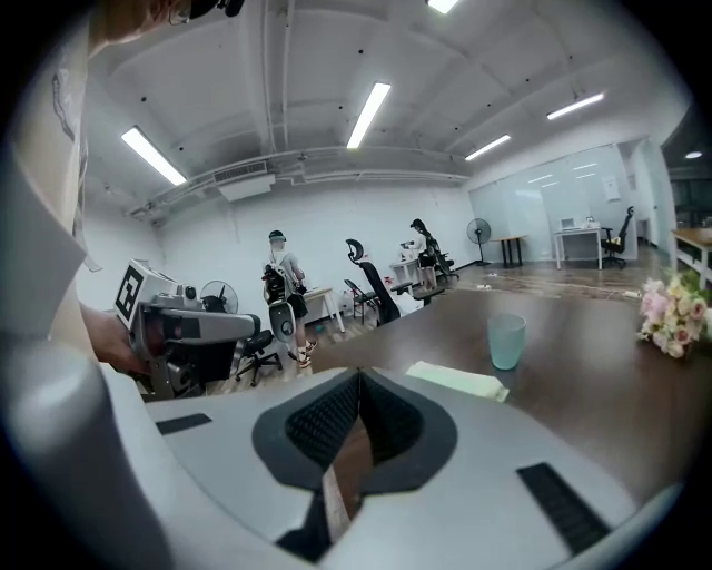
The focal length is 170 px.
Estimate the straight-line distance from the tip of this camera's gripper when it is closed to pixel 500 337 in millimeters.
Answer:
332

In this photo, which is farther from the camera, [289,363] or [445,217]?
[445,217]

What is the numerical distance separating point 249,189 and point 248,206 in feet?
1.489

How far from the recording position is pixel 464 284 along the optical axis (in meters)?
3.390

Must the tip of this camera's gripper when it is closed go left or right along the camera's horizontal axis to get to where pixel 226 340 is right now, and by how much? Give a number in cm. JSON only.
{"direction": "left", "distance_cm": 12.1}

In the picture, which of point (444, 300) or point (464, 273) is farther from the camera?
point (464, 273)

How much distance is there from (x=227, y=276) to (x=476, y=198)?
23.204 ft

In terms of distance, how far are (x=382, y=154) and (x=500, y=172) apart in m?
3.389

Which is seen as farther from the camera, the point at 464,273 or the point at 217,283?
the point at 464,273

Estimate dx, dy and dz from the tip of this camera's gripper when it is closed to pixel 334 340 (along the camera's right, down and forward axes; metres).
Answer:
(-0.392, 0.785, 2.393)

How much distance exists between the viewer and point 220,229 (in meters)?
2.713

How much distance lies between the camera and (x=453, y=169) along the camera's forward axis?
13.670ft

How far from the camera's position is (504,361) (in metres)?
0.265

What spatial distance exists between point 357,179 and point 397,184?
1.286 m

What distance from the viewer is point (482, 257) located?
4.867m

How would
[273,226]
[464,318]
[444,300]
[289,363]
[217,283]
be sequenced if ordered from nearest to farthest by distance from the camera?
[464,318] → [444,300] → [289,363] → [217,283] → [273,226]

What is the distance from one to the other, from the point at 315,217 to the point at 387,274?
6.745ft

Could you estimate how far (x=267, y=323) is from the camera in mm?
3076

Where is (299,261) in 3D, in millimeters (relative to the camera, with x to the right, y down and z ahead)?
(-1226, -502, 3273)

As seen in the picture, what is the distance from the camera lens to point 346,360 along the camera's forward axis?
49.7 cm

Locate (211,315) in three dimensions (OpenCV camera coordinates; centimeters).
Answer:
(-14.0, 2.8, 12.6)

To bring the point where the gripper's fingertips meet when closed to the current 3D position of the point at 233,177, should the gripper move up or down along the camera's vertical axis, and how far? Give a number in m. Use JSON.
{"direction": "up", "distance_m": 1.821}

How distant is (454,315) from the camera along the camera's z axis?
0.570 meters

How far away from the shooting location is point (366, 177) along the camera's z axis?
3279 millimetres

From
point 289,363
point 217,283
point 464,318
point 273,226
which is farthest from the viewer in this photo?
point 273,226

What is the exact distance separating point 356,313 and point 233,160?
12.671 feet

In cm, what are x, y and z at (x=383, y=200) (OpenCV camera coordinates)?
(56.2, -207.1, 381.5)
